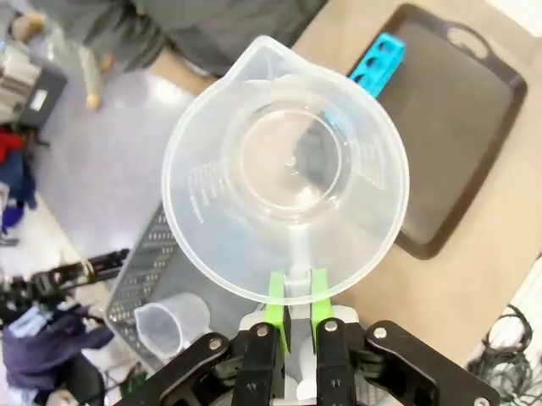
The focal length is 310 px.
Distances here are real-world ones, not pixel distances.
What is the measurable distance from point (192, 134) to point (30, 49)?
3082 mm

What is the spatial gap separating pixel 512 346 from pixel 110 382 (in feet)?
7.172

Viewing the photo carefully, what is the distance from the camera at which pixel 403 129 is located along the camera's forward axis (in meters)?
0.471

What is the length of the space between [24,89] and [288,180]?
259.7cm

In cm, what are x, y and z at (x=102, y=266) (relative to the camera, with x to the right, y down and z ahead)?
(-86.9, 30.0, 138.1)

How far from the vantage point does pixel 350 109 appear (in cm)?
11.5

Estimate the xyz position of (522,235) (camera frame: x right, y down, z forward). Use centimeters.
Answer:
(43.5, 4.8, 40.8)

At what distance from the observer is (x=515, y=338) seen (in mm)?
504

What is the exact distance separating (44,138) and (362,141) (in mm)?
2838

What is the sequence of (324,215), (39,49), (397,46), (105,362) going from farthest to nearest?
1. (39,49)
2. (105,362)
3. (397,46)
4. (324,215)

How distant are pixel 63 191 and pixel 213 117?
2.410 metres

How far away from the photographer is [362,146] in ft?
0.459

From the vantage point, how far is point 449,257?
17.71 inches

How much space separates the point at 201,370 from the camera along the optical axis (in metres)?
0.091

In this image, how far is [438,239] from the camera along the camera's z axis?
44.1 cm

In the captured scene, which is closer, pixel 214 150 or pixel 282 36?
pixel 214 150

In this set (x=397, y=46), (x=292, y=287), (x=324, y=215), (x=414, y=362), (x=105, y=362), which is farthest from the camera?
(x=105, y=362)

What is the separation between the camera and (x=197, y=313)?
20.42 inches

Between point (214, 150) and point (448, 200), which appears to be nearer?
point (214, 150)

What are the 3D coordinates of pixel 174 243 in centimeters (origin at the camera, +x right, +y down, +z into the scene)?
(-18.8, 6.8, 56.9)

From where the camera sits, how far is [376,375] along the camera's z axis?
0.095 meters

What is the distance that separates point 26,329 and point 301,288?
176.7 cm
